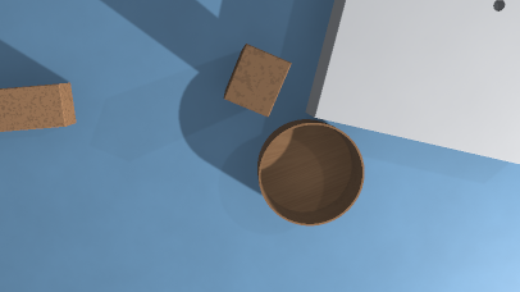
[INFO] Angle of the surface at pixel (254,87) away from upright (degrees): 90
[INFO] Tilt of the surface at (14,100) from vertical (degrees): 90
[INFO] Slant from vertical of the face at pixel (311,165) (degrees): 90
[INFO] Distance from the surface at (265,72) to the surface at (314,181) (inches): 7.0
